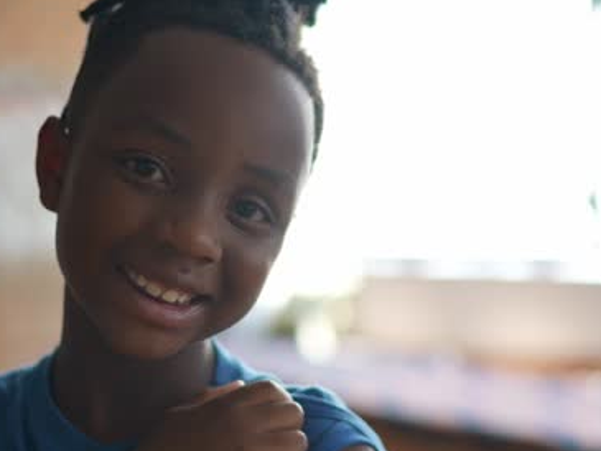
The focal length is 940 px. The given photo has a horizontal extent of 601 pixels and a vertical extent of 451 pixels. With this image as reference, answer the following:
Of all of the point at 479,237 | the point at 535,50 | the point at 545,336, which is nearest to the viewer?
the point at 479,237

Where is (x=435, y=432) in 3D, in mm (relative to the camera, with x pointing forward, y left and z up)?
(2583, -371, -568)

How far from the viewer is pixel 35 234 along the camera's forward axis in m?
4.58

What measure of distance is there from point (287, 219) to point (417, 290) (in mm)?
4588

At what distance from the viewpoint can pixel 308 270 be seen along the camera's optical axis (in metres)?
4.92

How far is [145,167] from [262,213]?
0.08 meters

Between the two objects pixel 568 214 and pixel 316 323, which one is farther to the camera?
pixel 316 323

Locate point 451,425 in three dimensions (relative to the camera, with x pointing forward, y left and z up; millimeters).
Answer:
(2548, -410, -542)

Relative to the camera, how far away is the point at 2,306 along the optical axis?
4.67 m

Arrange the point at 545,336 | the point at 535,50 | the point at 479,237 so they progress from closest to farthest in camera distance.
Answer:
the point at 479,237 < the point at 535,50 < the point at 545,336

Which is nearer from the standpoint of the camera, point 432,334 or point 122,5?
point 122,5

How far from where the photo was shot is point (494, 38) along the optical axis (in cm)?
174

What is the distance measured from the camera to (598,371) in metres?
4.32

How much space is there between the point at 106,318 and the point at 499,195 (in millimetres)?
2166

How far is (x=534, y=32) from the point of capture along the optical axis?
328 cm

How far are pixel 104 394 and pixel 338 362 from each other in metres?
3.12

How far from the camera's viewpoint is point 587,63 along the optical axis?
3493 millimetres

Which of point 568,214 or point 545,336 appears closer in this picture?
point 568,214

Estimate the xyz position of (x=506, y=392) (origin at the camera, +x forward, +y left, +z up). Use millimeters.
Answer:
(3096, -675, -549)

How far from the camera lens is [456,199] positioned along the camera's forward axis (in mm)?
2364

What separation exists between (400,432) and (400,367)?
0.98 m

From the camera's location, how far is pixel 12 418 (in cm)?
67

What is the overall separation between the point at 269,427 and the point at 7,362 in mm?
3766
